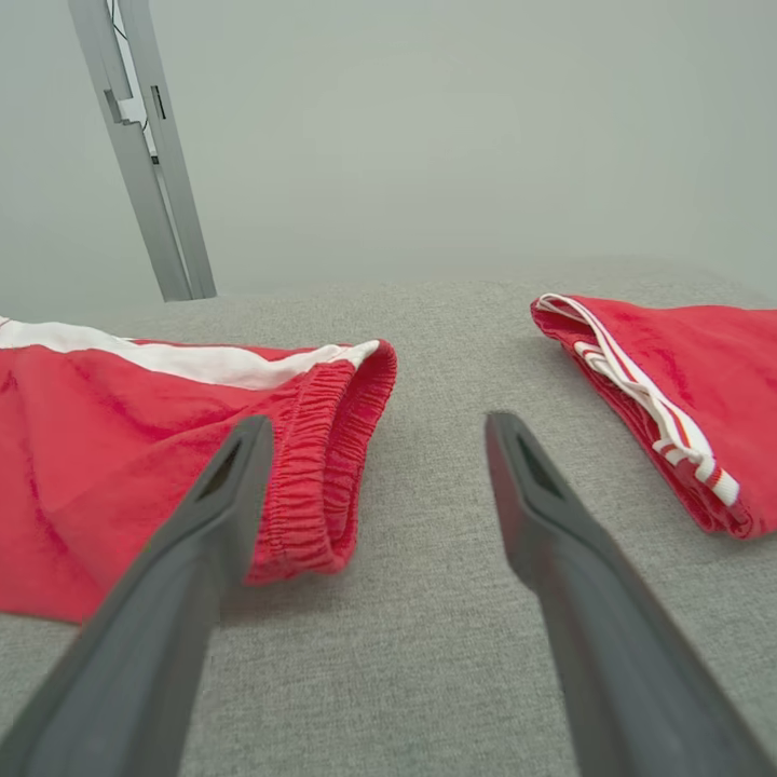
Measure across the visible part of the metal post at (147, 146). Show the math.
Physical size ≈ 7.9 cm
Edge pixels: (115, 155), (178, 138)
Apparent size = √((178 - 115)² + (155 - 138)²) = 65 px
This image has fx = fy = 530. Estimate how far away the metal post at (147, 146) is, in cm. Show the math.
Distance = focal length × physical size / apparent size = 530 × 7.9 / 65 = 64.4 cm
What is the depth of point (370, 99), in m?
0.627
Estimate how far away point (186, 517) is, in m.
0.082
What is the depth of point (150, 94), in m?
0.606
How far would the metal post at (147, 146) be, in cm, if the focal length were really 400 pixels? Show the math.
Distance = focal length × physical size / apparent size = 400 × 7.9 / 65 = 48.6 cm
